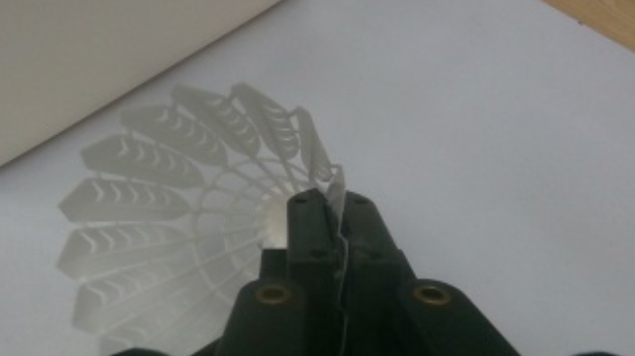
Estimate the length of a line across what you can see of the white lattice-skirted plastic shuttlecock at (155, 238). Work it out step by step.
Physical span ≈ 11.6 cm
Edge pixels: (74, 321), (282, 109)
Span in the image = sqrt((282 - 74)^2 + (321 - 109)^2) = 297 px
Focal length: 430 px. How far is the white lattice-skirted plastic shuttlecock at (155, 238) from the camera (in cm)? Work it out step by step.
Distance = focal length * physical span / span in the image = 430 * 11.6 / 297 = 16.8 cm
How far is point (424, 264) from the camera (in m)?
0.19
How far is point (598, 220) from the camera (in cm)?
21.0
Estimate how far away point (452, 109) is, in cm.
23.5
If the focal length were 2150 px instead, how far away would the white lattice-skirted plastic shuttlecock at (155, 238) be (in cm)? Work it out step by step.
Distance = focal length * physical span / span in the image = 2150 * 11.6 / 297 = 84.0 cm
